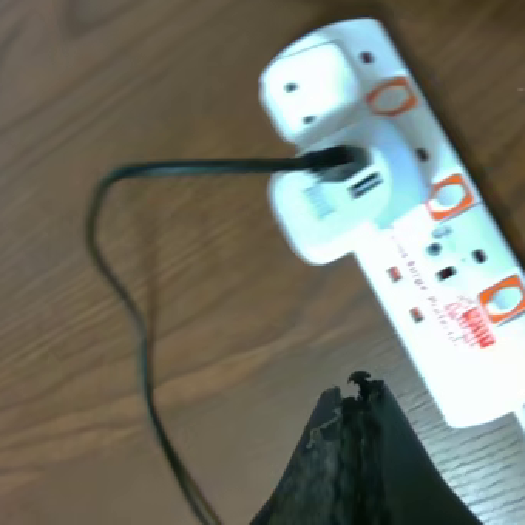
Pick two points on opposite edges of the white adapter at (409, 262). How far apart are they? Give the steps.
Real size ≈ 21.1 cm
Edge pixels: (286, 48), (498, 416)
Apparent size = √((498 − 286)² + (416 − 48)²) = 425 px
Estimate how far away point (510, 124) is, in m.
0.253
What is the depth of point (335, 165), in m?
0.213
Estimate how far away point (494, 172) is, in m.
0.257
